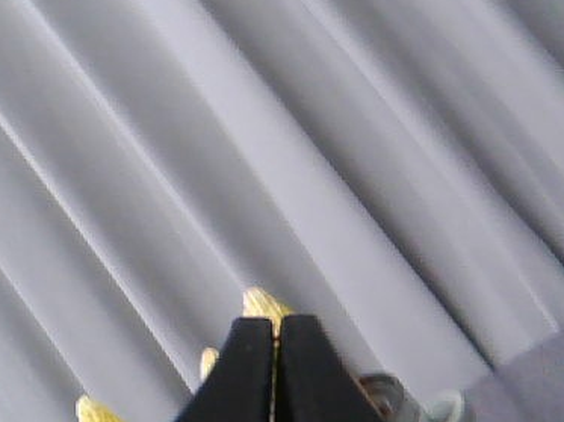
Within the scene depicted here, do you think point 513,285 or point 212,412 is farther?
point 513,285

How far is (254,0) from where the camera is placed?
2.672 feet

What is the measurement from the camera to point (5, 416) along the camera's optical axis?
1.004 metres

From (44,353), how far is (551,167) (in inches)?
26.83

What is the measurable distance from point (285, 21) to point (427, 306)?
0.345m

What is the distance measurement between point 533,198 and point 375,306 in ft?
0.665

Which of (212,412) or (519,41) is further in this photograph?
(519,41)

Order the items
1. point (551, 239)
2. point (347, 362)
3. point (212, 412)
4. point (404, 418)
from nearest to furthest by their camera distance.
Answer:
1. point (212, 412)
2. point (404, 418)
3. point (551, 239)
4. point (347, 362)

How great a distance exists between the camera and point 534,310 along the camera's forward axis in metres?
0.792

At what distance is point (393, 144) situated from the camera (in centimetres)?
79.9

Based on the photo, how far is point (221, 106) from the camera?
0.832 metres

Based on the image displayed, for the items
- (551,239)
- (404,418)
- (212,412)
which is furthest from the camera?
(551,239)

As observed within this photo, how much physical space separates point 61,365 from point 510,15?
2.325ft

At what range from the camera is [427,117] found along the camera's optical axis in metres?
0.766

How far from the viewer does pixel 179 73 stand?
855 millimetres

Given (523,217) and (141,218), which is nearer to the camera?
(523,217)

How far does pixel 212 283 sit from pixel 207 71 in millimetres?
254

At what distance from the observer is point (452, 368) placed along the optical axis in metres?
0.821

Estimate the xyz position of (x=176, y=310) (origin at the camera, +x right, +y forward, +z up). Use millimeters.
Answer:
(-128, 911, -121)

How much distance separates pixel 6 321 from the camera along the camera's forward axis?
1.015 metres

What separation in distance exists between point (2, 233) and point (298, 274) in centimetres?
39.4

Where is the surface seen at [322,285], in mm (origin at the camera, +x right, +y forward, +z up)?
(47, 862, -85)

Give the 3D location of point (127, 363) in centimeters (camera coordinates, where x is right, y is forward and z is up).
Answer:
(-19.5, 95.3, -19.3)
